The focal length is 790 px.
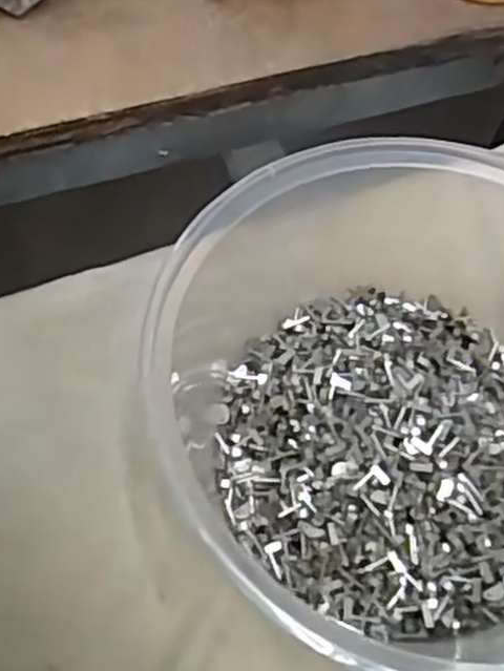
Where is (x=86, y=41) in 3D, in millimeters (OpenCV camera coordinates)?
(-65, -115, 298)

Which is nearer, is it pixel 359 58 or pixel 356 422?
pixel 356 422

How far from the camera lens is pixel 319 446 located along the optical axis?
234 mm

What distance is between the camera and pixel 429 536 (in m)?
0.225

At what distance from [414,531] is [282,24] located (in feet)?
0.656

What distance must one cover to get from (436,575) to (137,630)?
0.273 ft

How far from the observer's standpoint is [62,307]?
280 mm

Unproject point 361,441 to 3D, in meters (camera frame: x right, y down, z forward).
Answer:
(0.031, 0.030, 0.231)

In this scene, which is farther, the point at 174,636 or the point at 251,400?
the point at 251,400

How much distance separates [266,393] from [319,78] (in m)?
0.134

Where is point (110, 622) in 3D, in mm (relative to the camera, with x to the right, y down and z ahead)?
(-39, 79, 223)

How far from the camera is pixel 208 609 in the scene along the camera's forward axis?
8.79 inches

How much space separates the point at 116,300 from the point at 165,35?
0.356 feet

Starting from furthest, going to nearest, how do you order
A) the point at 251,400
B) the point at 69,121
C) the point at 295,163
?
the point at 69,121
the point at 251,400
the point at 295,163

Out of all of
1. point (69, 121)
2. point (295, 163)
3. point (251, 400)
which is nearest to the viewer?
point (295, 163)

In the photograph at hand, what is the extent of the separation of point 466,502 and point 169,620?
0.289 ft

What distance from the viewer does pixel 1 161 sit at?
28.2 centimetres

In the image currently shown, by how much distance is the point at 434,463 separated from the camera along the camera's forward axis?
226mm

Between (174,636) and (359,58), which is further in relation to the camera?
(359,58)

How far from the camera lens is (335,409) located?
0.776 ft

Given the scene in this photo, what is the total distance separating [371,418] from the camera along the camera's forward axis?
0.763 feet

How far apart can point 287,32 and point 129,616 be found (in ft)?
0.724

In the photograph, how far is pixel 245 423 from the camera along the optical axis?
0.247 metres
